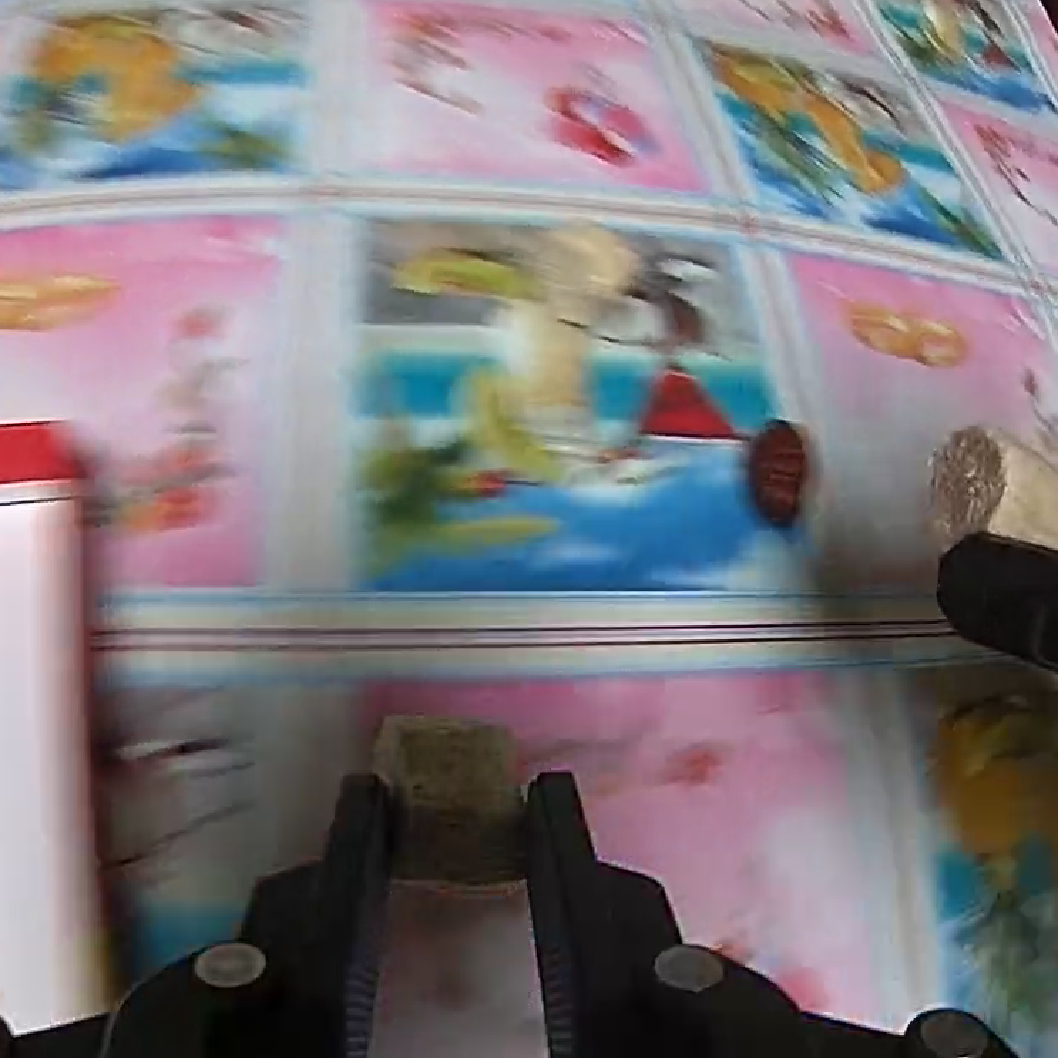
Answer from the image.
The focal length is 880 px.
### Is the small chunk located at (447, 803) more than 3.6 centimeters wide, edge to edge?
No

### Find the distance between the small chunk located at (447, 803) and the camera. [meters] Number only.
0.11

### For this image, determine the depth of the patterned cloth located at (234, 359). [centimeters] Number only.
23

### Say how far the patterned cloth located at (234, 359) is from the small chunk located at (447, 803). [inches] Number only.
6

